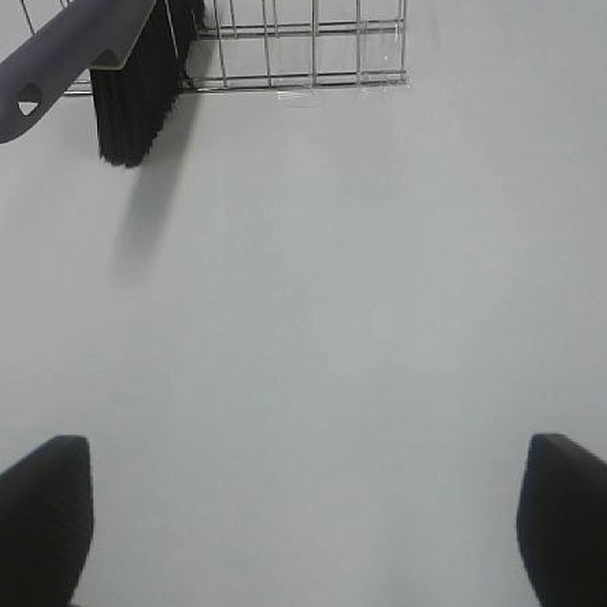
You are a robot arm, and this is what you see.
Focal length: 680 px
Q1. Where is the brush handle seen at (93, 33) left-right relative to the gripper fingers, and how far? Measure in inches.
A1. 4.8 to the left

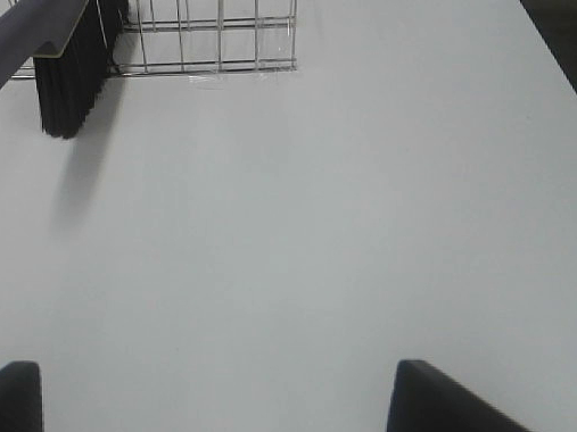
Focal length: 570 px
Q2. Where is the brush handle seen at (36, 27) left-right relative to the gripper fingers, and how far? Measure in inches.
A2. 4.8 to the left

